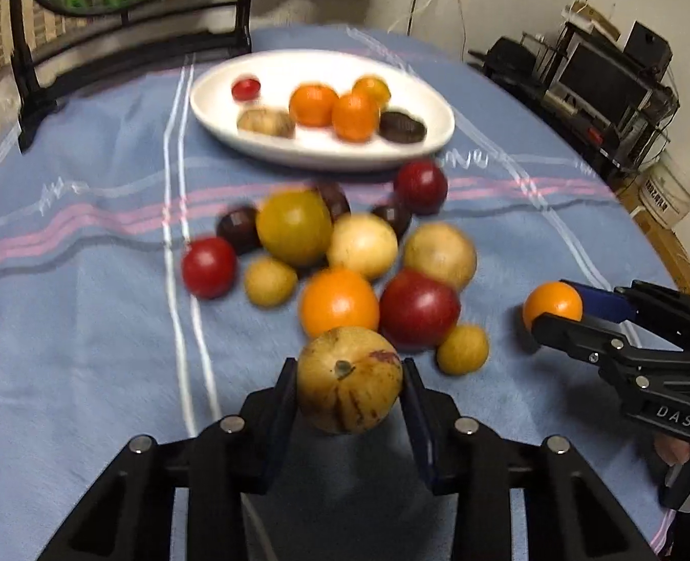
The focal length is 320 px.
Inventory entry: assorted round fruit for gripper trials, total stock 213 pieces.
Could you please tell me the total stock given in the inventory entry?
The inventory entry gives a total stock of 213 pieces.
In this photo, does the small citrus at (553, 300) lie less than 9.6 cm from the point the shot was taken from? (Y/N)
N.
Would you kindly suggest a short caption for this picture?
Robot grippers handling colorful fruit
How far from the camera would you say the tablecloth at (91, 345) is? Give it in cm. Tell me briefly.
12.7 cm or so.
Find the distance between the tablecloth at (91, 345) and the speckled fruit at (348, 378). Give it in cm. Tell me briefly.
Close to 14.2 cm.
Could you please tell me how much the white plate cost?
I'm sorry, but the plate's price can't be told from the photo.
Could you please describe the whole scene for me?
A black gripper holds a yellowish round fruit with brown markings above a blue cloth with white and pink stripes. Red, orange, yellow and dark round fruits are grouped just beyond it, with more on a white plate behind them. On the right, another black gripper holds a small orange fruit, and a monitor stands in the background.
